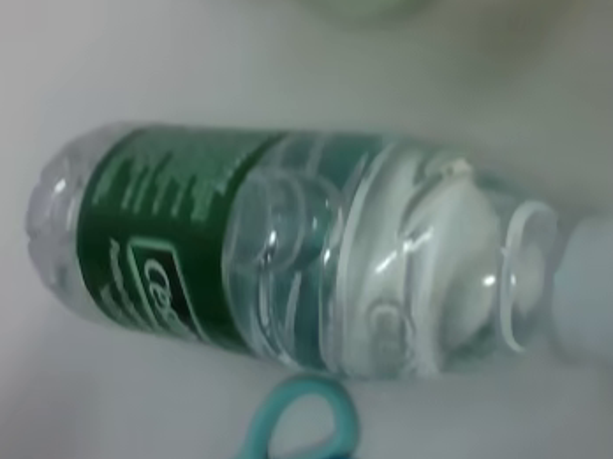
lens-to-point at x=589, y=394 distance (mm):
242
the point at x=541, y=60 depth value (mm):
281
farther from camera (the point at x=561, y=225 vs the point at x=147, y=27):
point at x=147, y=27
sensor-to-point at x=504, y=452 distance (mm):
250
distance from camera to the point at x=443, y=451 (mm):
261
range the point at x=443, y=451 to the point at x=147, y=27 (mm):
203
the point at x=534, y=102 depth from viewpoint (mm):
278
